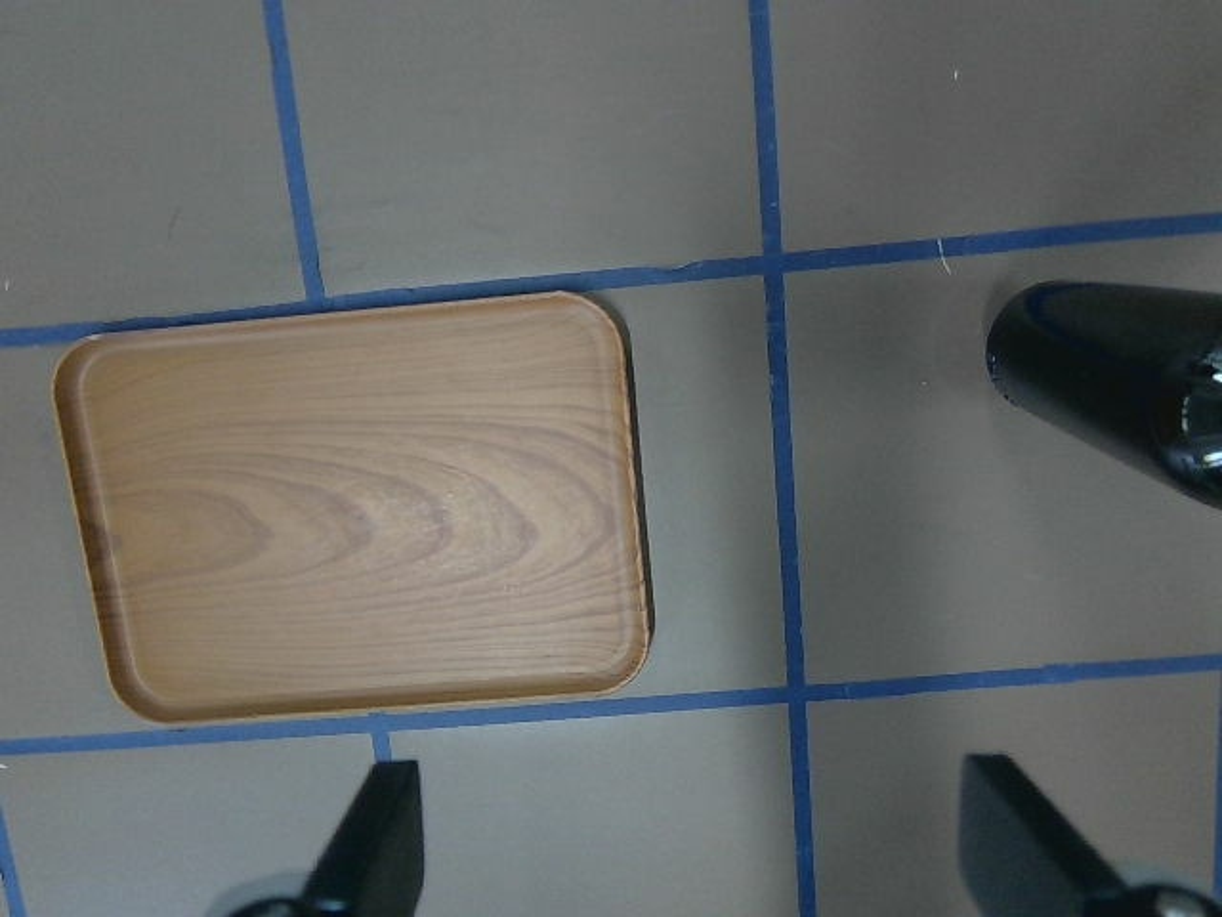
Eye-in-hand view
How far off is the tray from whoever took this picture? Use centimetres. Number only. 49.1
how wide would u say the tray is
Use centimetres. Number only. 31.2
